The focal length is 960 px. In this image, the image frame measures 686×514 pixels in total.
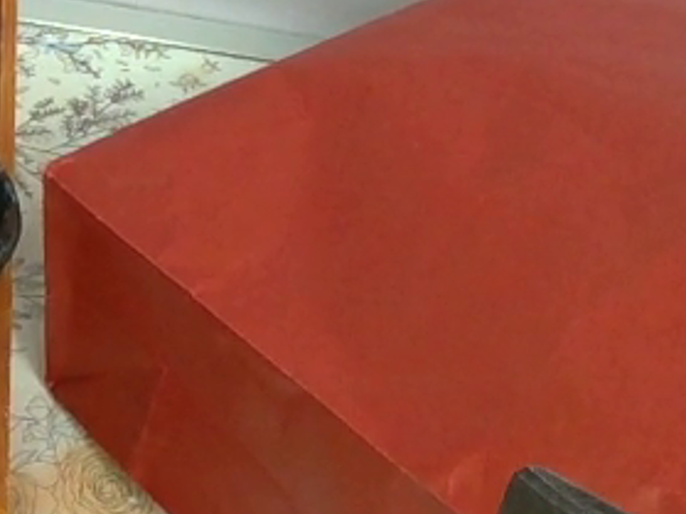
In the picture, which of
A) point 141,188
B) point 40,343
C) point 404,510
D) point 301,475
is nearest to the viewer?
point 404,510

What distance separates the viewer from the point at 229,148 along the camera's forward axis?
310 mm

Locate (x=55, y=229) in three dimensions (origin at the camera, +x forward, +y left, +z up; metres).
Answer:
(0.306, 0.094, 0.009)

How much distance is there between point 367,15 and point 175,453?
30.5cm

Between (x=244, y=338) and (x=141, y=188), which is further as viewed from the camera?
(x=141, y=188)

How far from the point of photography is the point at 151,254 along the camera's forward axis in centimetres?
27.5

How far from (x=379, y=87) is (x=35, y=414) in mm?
180

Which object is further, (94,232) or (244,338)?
(94,232)

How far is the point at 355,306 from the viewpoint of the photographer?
272mm

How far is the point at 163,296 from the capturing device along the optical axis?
280mm

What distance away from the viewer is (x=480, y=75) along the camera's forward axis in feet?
1.16

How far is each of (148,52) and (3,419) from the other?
0.24 metres

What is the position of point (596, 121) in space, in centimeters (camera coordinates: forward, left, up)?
(34.1, -8.4, 4.5)

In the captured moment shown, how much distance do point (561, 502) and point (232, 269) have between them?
6.45 inches

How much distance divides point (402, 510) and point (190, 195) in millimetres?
115

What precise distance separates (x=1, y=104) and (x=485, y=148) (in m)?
0.19

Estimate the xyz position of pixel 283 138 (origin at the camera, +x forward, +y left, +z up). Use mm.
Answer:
(316, 20, 38)

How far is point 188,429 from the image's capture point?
306 mm

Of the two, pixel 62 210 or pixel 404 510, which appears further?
pixel 62 210

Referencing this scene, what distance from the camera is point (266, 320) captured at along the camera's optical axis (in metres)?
0.27

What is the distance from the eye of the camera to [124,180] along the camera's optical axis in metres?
0.30

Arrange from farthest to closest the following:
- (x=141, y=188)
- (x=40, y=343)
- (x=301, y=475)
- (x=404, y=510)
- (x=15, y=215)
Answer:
(x=40, y=343) > (x=15, y=215) > (x=141, y=188) > (x=301, y=475) > (x=404, y=510)

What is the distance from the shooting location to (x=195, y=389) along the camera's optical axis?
0.29 m
